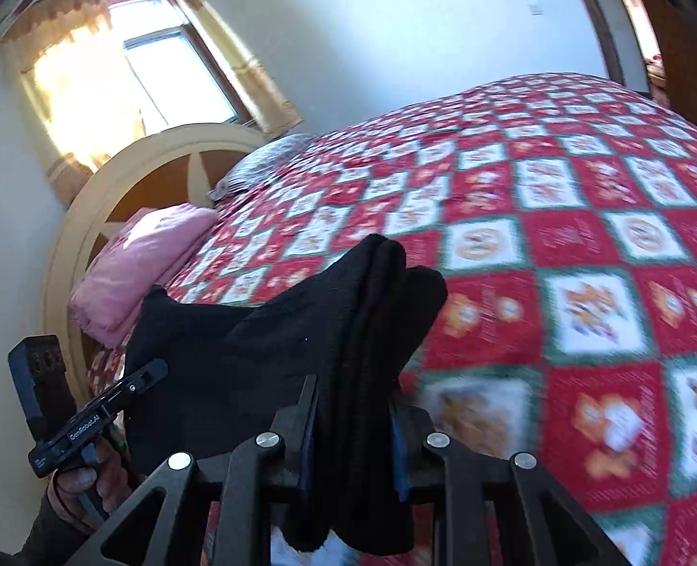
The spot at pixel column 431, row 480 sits 2.4 inches from the camera.
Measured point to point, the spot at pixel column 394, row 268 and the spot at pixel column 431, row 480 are 3.5 inches apart.
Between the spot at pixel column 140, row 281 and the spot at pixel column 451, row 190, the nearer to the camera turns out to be the spot at pixel column 451, row 190.
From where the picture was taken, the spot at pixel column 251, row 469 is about 2.4 inches away.
